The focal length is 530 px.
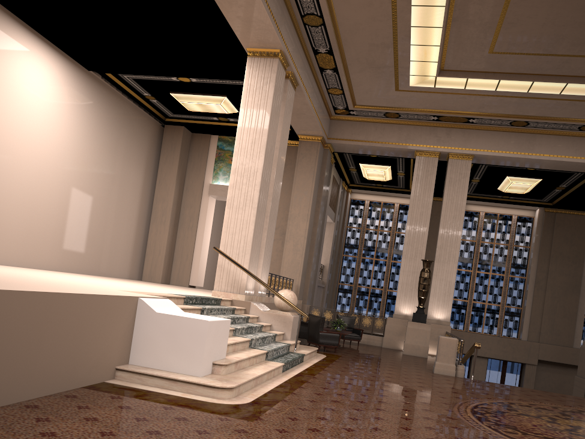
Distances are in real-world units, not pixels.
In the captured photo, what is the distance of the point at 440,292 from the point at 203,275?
813cm

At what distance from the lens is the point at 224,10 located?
10478 millimetres

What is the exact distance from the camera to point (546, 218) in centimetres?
2249

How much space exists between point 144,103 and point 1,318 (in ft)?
45.1

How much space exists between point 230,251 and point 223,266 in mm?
367

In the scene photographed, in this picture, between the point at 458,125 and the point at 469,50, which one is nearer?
the point at 469,50

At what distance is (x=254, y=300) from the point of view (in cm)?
1177

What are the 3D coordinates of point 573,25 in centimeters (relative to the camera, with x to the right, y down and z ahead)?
(568, -389, 1126)

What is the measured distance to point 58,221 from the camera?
13.8 meters

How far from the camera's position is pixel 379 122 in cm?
1754

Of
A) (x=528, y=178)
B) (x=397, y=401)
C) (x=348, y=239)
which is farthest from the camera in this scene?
(x=348, y=239)

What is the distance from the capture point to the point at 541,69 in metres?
13.3

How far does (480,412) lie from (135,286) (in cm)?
685

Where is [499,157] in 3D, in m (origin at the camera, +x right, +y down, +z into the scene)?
(6.41, -1.89, 16.76)

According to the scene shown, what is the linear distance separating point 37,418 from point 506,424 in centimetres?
544

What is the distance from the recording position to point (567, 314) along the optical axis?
852 inches

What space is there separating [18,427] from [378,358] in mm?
9802

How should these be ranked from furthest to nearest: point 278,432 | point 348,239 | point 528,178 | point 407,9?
point 348,239, point 528,178, point 407,9, point 278,432

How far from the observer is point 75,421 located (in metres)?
4.07

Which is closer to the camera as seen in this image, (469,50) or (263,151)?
(263,151)

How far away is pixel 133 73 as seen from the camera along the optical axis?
14318mm

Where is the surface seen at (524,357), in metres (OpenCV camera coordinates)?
(9.60, 5.66, 21.36)

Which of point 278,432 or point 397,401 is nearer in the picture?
point 278,432
